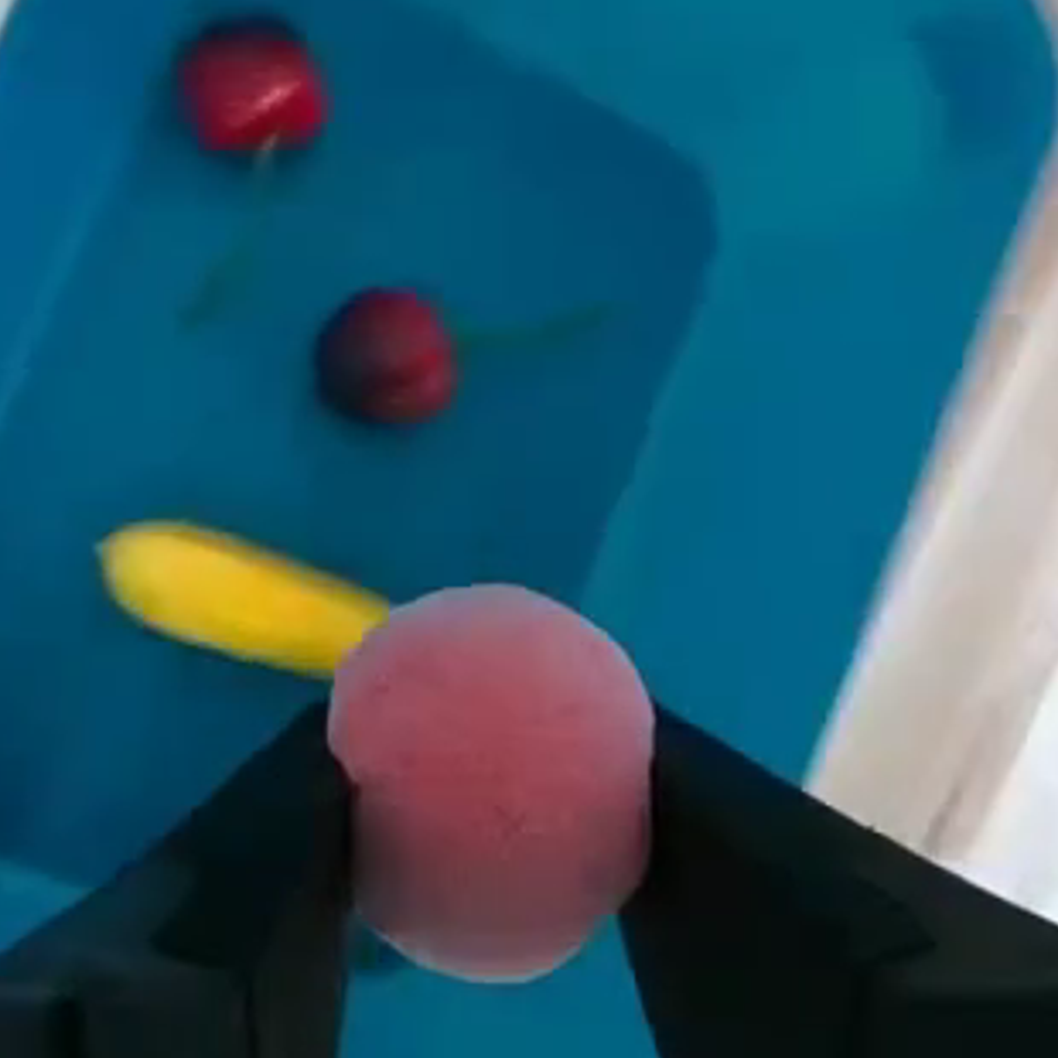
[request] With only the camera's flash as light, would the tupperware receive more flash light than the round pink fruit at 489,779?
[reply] no
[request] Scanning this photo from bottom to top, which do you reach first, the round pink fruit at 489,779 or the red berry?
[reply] the round pink fruit
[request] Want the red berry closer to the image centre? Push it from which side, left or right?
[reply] left
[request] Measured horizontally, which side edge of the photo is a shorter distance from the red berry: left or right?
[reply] left
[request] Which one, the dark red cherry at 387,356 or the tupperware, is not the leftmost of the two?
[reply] the tupperware
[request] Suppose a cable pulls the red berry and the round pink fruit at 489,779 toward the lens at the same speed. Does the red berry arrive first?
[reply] no
